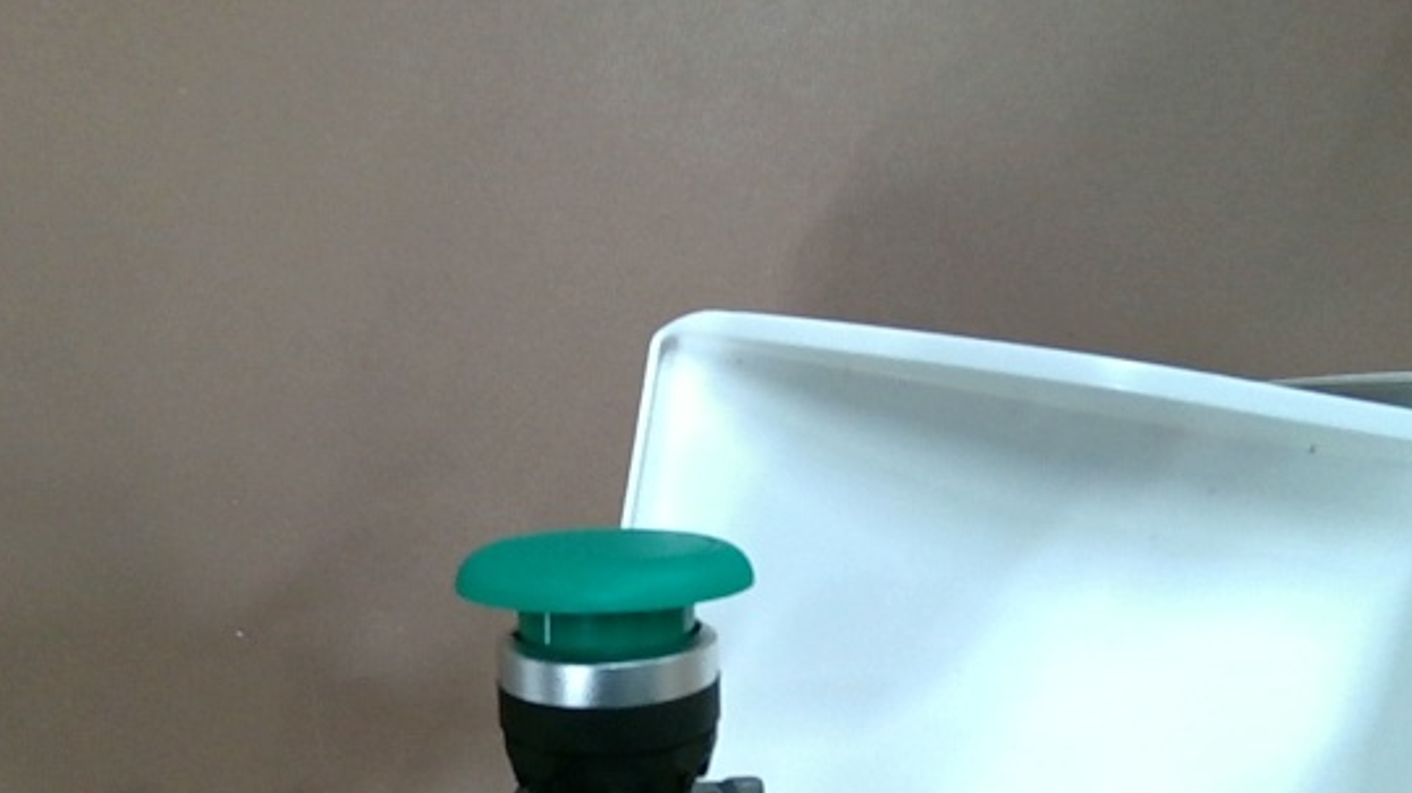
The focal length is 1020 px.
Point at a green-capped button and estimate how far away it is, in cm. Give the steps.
Pixel: (590, 592)
Edges: (462, 595), (726, 595)
Apparent size = 726 - 462 = 264 px
Real size ≈ 3.4 cm
Distance = focal length · real size / apparent size = 1020 · 3.4 / 264 = 13.1 cm
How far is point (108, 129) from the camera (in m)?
0.282
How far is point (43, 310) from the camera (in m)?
0.291
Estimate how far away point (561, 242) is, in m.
0.285
